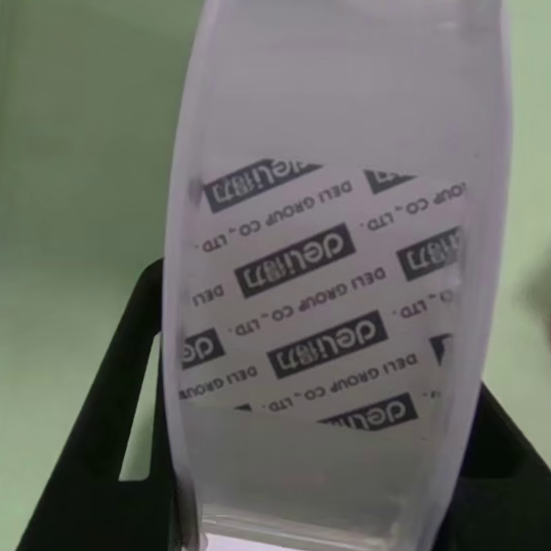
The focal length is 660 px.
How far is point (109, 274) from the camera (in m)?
0.189
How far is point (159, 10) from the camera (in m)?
0.177
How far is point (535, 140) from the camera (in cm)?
18.1
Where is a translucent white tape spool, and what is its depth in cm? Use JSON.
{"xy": [328, 283], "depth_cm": 11.1}
